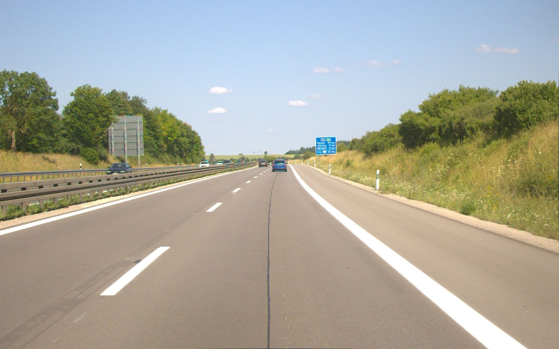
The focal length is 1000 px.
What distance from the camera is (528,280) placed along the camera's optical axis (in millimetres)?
12792

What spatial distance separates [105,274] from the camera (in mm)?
13123

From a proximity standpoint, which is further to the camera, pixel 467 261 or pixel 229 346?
pixel 467 261

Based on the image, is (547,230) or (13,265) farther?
(547,230)

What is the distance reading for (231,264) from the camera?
14.5m

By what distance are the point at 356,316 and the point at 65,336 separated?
9.38ft

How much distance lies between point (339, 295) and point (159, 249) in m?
6.05

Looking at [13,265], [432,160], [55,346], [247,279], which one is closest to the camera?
[55,346]

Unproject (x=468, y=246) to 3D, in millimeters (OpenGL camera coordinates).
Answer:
(3402, -1344, -17834)

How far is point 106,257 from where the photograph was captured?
50.2ft

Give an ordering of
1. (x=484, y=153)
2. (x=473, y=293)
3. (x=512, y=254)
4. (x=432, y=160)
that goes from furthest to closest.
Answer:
1. (x=432, y=160)
2. (x=484, y=153)
3. (x=512, y=254)
4. (x=473, y=293)

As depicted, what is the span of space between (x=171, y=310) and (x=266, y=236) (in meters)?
9.86

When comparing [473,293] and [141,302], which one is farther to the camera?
[473,293]

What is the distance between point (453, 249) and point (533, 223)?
6982mm

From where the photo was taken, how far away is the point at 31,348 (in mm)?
8027

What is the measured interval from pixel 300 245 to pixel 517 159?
22.9 meters

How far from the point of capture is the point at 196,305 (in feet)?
34.2

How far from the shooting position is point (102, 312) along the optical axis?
998 centimetres

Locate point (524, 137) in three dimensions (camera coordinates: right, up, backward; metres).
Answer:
(11.38, 1.56, -45.98)

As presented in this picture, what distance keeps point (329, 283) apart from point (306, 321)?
9.49 feet

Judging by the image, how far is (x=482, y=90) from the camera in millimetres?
71612

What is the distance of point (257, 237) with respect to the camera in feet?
63.3

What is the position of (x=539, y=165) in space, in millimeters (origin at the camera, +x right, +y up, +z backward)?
(8565, 180, -32655)
